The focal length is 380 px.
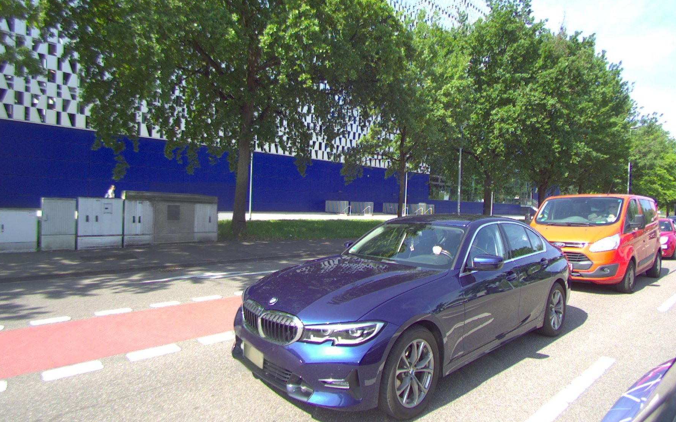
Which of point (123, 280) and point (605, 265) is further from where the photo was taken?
point (123, 280)

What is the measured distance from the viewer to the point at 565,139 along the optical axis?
23.8 m

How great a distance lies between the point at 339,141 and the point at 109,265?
95.4ft

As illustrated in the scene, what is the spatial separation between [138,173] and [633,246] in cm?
2602

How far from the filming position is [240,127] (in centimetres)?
1477

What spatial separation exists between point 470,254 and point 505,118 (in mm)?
21725

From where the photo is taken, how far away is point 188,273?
8.53m

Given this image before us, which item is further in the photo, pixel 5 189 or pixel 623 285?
pixel 5 189

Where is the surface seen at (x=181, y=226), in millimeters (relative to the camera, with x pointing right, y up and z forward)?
(-5248, -489, 12508)

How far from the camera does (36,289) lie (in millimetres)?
6675

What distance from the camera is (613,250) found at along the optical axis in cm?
700

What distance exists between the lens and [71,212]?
34.5ft

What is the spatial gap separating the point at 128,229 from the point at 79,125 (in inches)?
607

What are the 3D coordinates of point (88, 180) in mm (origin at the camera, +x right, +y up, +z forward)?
(-15413, 1803, 23055)

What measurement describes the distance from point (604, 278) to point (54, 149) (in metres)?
26.6

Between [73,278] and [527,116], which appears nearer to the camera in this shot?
[73,278]

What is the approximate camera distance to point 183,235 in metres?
12.6

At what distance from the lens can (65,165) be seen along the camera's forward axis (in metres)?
22.2

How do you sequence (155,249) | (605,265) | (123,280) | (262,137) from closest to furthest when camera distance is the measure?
1. (605,265)
2. (123,280)
3. (155,249)
4. (262,137)

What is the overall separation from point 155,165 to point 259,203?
837 cm

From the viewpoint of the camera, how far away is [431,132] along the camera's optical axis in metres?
17.3

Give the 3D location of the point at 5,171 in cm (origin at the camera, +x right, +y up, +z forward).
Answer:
(-1835, 208, 2047)

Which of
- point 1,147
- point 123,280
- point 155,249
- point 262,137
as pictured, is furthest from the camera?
point 1,147
